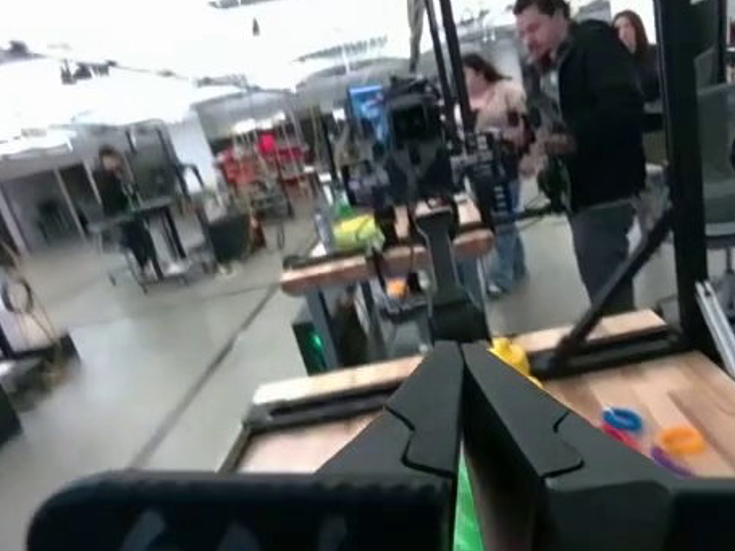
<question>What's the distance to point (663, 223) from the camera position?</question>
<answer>It's roughly 0.71 m from the lens.</answer>
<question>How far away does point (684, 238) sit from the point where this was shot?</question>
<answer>Maybe 0.72 m.</answer>
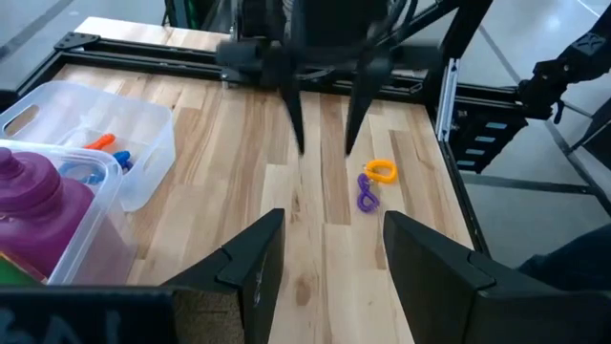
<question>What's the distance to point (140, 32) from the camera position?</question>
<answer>It's roughly 0.68 m from the lens.</answer>
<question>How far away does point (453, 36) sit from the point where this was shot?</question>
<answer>Maybe 0.54 m.</answer>
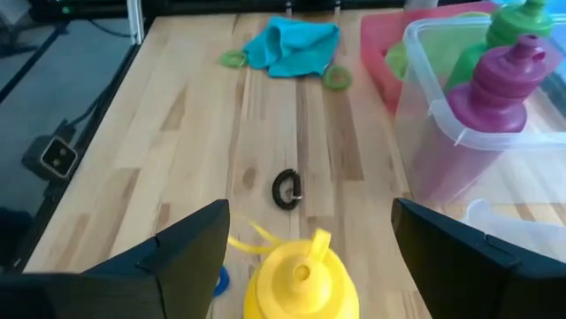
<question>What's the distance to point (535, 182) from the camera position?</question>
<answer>It's roughly 0.36 m from the lens.</answer>
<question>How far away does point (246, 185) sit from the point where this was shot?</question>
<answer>Maybe 0.38 m.</answer>
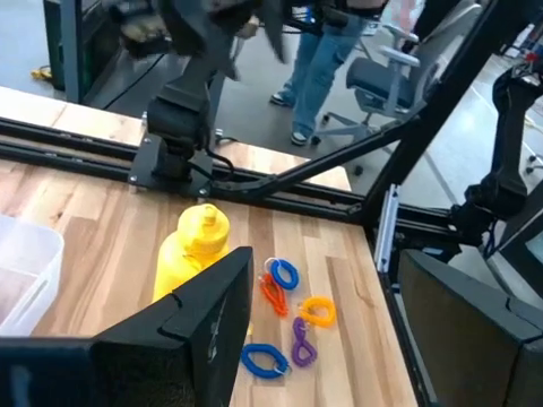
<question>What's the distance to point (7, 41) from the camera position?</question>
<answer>It's roughly 2.32 m from the lens.</answer>
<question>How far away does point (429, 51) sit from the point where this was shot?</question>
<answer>Maybe 2.02 m.</answer>
